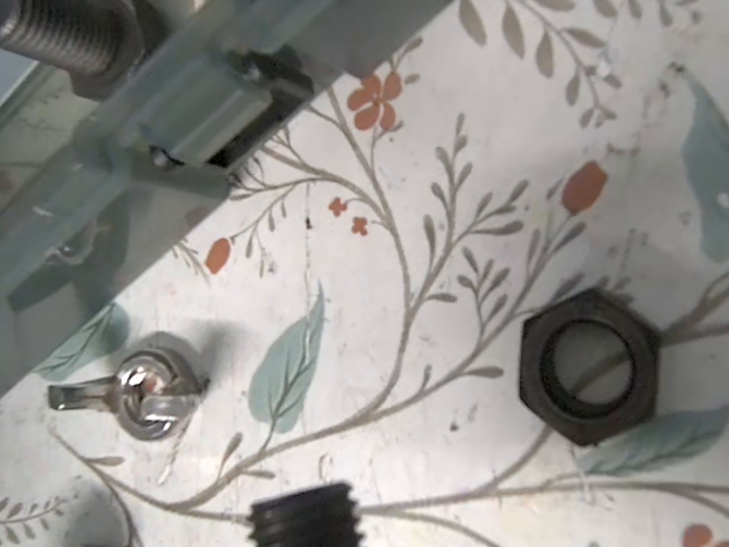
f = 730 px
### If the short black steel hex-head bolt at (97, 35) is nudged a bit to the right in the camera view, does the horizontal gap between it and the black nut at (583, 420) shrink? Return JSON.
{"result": "yes"}

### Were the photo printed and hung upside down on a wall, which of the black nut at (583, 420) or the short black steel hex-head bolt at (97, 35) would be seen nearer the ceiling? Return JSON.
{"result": "the black nut"}

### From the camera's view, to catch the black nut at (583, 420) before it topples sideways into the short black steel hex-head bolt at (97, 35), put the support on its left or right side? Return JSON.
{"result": "left"}

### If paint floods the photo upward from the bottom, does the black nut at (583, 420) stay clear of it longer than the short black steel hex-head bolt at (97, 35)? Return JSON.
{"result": "no"}

